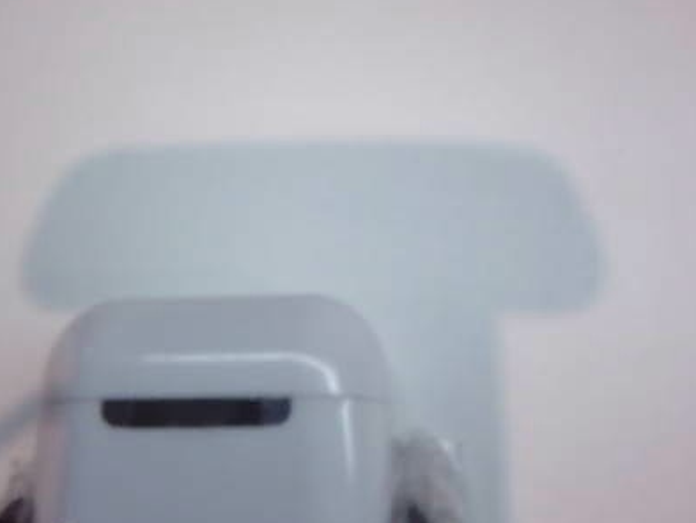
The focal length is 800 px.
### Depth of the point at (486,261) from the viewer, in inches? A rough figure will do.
5 inches, roughly.

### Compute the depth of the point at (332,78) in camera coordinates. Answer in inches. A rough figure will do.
It's 5 inches away.

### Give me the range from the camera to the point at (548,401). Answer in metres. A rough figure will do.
I'd estimate 0.11 metres.

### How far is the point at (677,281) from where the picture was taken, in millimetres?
Looks like 118 millimetres.

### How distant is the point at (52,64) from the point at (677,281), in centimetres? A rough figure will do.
Around 10 centimetres, point to point.

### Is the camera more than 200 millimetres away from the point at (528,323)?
no

